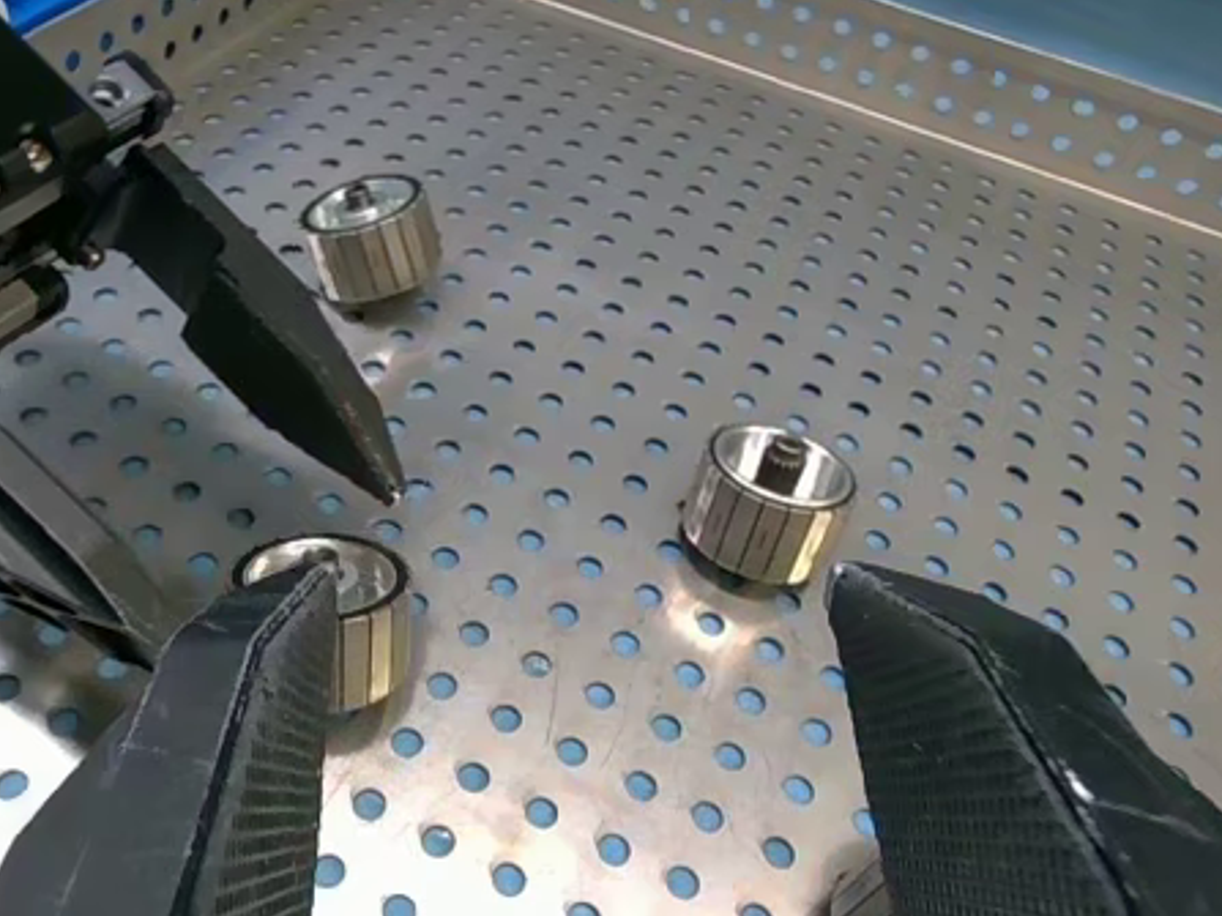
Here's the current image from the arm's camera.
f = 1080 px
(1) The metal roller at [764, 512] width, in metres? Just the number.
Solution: 0.033
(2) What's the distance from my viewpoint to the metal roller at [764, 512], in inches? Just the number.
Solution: 9.3
